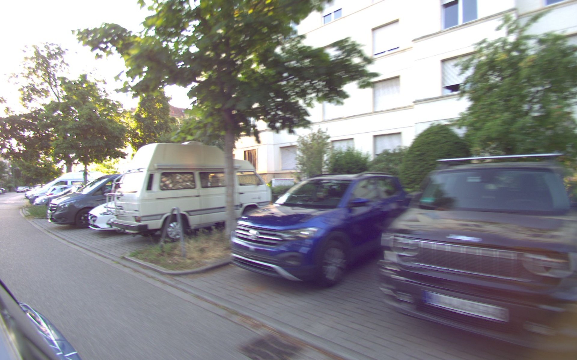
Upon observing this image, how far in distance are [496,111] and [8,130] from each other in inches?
1118

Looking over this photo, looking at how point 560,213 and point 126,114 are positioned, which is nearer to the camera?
point 560,213

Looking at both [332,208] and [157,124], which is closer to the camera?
[332,208]

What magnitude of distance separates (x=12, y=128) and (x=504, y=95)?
95.8ft

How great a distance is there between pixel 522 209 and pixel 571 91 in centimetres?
943

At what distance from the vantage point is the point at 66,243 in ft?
26.4

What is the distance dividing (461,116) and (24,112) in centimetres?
2852

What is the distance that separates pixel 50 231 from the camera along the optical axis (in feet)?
32.8

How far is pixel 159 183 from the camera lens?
7.20 meters

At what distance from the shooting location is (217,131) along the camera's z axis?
754cm

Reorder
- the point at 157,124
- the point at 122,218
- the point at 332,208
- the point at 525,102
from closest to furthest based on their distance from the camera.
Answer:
the point at 332,208
the point at 122,218
the point at 525,102
the point at 157,124

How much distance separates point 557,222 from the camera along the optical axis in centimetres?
252

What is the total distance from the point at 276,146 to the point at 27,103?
18.2 metres

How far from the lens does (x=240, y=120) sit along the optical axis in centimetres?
707

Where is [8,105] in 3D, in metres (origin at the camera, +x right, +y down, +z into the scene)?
(-19.99, -5.19, 21.77)

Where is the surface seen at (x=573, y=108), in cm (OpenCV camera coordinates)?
(809, -192, 837)

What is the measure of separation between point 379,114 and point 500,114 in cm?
814

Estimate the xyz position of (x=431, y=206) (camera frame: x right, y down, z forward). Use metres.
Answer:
(1.79, 0.33, 3.65)

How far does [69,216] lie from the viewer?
9.97 m

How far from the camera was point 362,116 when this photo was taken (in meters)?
17.5

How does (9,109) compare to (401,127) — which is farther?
(9,109)

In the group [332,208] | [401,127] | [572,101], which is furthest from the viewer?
[401,127]

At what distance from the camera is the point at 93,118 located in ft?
46.4
